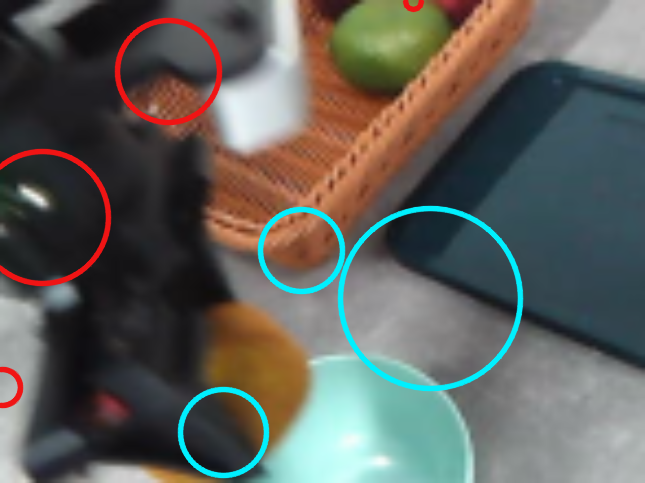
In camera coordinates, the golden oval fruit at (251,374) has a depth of 0.297 metres.
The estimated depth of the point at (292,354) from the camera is 0.315 metres.
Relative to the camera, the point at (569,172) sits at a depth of 0.502 metres.
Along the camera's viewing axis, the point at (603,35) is 0.568 metres out.
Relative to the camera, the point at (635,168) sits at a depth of 0.491 metres.
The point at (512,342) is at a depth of 0.448 metres.
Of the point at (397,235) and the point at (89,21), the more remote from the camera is the point at (397,235).
